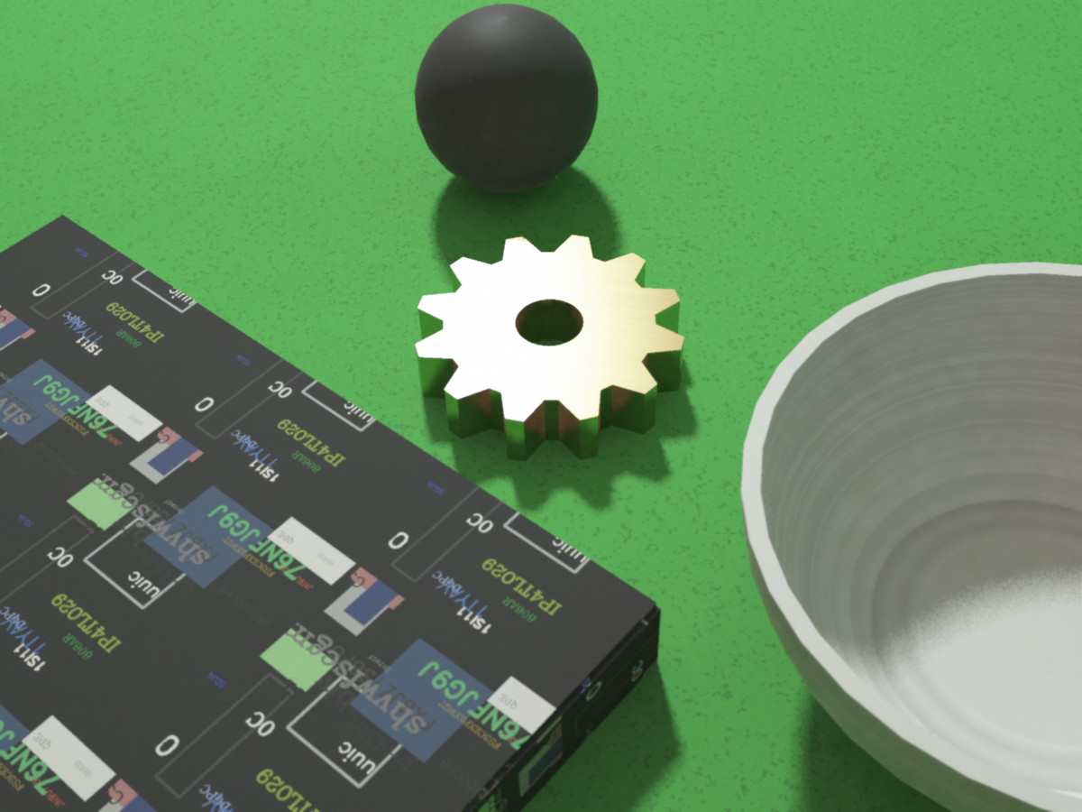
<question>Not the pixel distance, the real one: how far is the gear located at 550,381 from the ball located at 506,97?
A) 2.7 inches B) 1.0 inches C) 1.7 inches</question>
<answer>A)</answer>
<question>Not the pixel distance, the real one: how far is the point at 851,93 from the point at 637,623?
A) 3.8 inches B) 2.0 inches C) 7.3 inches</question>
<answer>C)</answer>
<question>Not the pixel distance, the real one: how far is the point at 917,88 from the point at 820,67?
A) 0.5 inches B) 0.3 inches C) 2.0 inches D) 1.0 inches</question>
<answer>D)</answer>
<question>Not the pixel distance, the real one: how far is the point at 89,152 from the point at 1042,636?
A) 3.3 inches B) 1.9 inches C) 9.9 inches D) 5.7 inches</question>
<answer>C)</answer>
